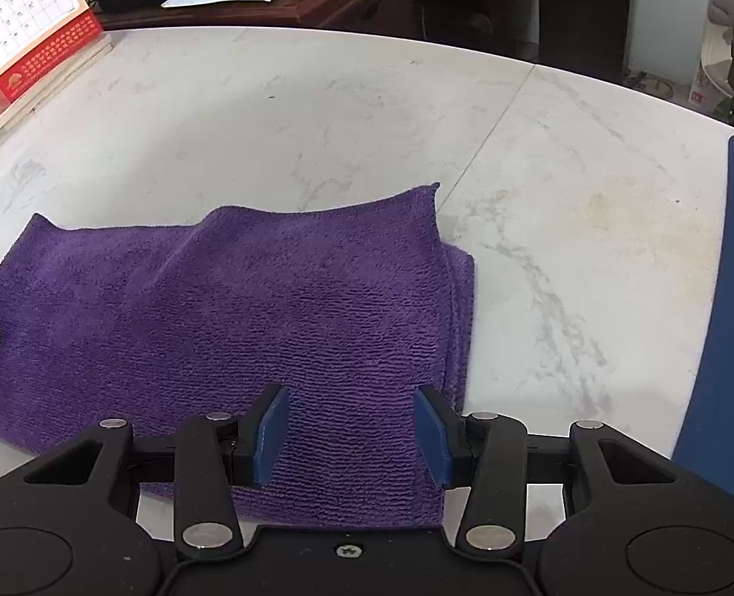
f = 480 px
<question>Estimate the true distance between the point at (467, 197) and the point at (42, 45). In mm, please.</question>
<answer>601 mm</answer>
<question>Please report the distance between the lens and the point at (96, 264). In mm, please.</question>
<answer>273 mm</answer>
<question>From where this photo was taken, how far away is the point at (146, 499) in mm?</question>
<answer>193 mm</answer>
<question>Looking at this photo, what's the depth of the point at (342, 30) in mm?</question>
<answer>652 mm</answer>
<question>What's the depth of the point at (467, 197) in this frame in mm?</question>
<answer>264 mm</answer>
